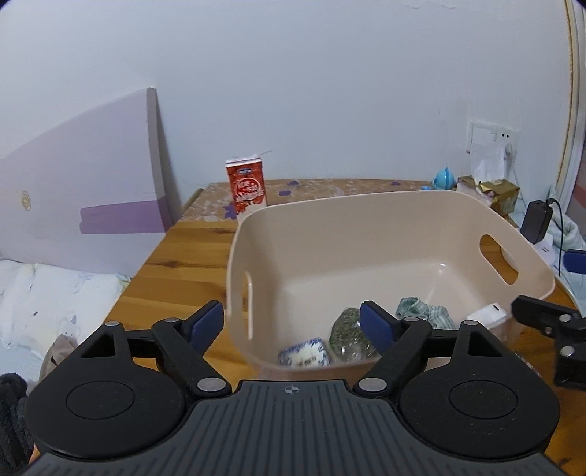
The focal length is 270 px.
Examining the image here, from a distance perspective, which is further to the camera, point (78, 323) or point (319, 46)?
point (78, 323)

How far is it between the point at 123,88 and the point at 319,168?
593mm

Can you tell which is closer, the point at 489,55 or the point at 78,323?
the point at 489,55

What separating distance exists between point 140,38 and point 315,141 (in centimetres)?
54.8

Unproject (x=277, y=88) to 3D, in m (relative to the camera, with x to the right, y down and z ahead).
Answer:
(-0.035, -0.343, 0.552)

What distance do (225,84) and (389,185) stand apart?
1.498 feet

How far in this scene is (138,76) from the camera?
54.1cm

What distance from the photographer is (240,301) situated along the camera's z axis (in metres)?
0.217

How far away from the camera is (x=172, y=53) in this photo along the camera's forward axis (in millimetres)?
508

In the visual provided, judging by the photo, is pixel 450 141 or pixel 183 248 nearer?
pixel 183 248

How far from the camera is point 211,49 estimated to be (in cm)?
50.5

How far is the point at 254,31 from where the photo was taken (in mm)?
476

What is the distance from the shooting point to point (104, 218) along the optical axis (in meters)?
0.680

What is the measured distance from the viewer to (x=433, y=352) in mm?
85

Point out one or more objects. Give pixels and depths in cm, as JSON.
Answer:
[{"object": "red milk carton", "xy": [248, 189], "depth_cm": 43.3}, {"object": "beige bin", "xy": [385, 212], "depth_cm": 32.5}]

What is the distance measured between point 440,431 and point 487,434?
0.45 inches

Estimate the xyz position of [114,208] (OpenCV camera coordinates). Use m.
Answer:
(-0.513, -0.090, 0.661)

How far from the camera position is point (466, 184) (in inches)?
18.83
